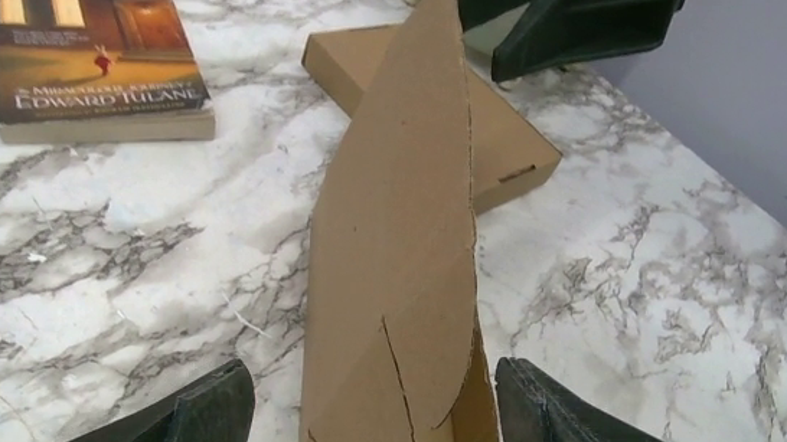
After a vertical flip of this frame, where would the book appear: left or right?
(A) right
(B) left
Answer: B
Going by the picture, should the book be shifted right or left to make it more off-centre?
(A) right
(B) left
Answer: B
